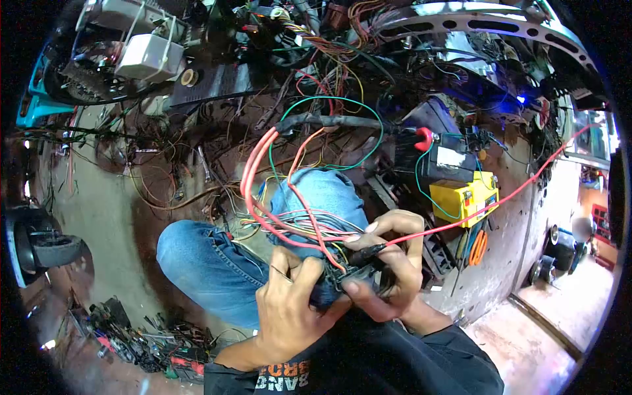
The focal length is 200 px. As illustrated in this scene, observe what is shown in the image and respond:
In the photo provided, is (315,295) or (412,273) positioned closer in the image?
(412,273)

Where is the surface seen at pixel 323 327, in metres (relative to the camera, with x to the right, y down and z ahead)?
(0.008, 0.147, 0.197)

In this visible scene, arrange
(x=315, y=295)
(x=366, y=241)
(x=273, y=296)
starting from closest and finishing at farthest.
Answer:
(x=366, y=241) < (x=273, y=296) < (x=315, y=295)

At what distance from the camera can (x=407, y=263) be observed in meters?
0.169

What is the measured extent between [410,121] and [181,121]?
0.666 meters

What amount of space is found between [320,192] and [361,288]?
0.356 feet

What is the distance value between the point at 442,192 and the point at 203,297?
454 millimetres

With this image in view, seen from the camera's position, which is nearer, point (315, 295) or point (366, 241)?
point (366, 241)

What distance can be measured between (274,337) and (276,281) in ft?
0.246

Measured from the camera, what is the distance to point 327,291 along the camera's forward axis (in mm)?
215

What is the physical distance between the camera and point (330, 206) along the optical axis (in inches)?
8.39

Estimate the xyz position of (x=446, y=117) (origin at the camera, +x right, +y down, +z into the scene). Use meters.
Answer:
(0.292, -0.182, 0.355)

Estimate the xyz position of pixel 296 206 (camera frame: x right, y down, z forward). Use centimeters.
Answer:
(-2.1, 0.9, 20.9)

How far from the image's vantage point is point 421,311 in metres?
0.253

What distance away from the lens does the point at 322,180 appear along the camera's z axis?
22.6cm

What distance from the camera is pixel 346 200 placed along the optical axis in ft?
0.741

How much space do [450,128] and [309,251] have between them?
0.393 meters

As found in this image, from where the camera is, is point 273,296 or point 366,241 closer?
point 366,241

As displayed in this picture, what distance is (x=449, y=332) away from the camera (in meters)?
0.261

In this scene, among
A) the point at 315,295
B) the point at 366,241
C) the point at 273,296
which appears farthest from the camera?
the point at 315,295

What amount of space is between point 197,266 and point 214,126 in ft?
1.547

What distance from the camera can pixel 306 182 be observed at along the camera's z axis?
0.222 metres

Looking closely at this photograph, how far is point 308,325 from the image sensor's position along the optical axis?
182mm
